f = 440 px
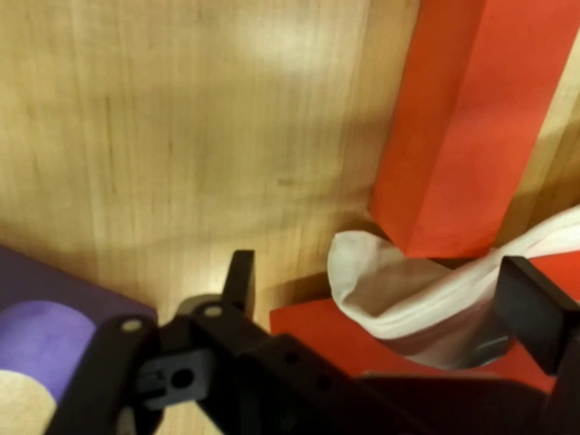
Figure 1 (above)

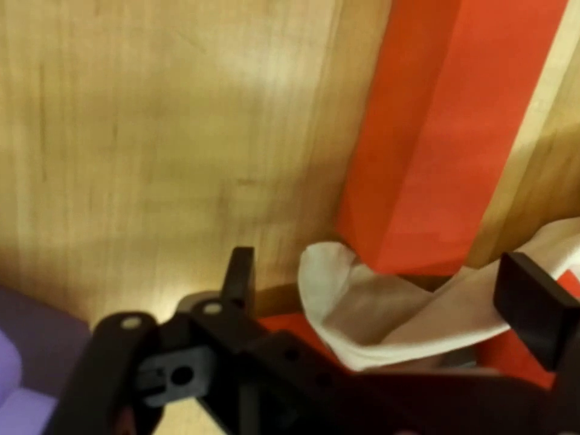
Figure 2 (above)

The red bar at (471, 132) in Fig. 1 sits 14.6 centimeters from the camera.
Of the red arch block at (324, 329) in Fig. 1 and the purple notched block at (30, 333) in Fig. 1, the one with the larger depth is the red arch block.
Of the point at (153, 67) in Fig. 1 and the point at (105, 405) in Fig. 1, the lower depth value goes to the point at (105, 405) in Fig. 1.
